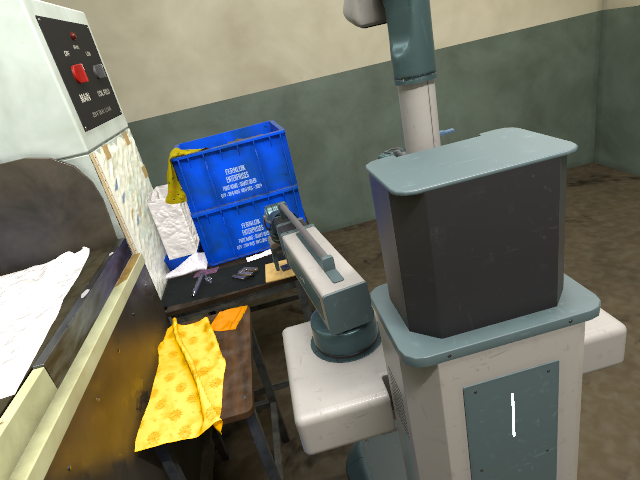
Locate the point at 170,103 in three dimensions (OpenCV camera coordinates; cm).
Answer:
(-92.1, -84.1, 269.2)

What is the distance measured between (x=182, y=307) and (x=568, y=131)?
3.060 m

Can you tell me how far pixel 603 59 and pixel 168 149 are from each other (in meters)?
2.988

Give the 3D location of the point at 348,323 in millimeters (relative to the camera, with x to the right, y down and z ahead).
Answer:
(51, 151, 789)

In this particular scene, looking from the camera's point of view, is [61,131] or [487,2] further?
[487,2]

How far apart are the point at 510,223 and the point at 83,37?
58.30 inches

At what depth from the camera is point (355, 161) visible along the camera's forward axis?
3026mm

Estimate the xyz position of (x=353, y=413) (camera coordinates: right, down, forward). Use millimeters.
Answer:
(56, 289, 727)

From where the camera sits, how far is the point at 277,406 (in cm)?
150.7

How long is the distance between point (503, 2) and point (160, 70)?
7.173ft

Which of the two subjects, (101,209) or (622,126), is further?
(622,126)

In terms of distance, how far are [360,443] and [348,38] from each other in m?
2.360

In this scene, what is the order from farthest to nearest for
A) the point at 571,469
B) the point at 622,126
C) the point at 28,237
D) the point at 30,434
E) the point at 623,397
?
the point at 622,126, the point at 623,397, the point at 28,237, the point at 30,434, the point at 571,469

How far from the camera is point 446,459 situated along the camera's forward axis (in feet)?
1.998

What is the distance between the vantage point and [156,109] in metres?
2.692

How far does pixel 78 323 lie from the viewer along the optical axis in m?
0.934

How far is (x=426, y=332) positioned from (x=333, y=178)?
8.363 feet

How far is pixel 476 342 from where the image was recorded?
53.1 centimetres

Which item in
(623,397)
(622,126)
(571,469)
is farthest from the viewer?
(622,126)

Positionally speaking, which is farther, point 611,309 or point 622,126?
point 622,126

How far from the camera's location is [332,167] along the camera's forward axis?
3.016 m

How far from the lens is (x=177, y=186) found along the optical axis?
1511 millimetres

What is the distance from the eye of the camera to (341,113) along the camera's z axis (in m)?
2.884
